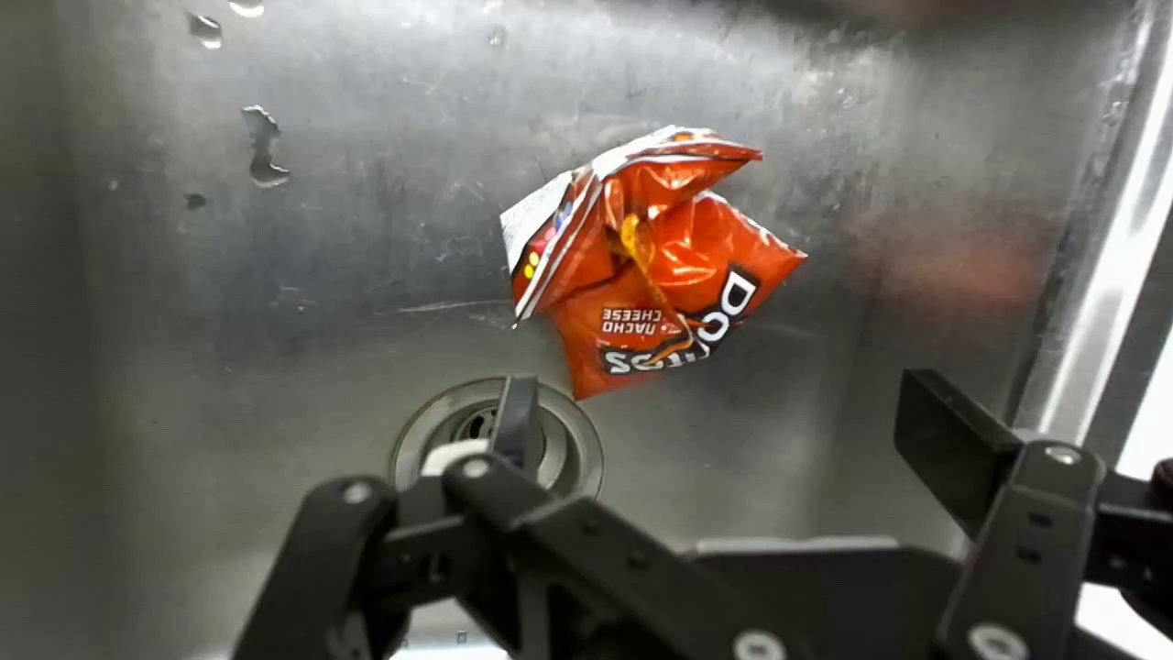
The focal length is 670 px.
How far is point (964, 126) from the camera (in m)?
0.28
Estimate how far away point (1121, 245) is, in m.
0.23
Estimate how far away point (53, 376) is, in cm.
27.0
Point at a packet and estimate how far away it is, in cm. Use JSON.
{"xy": [641, 259], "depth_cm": 26.8}
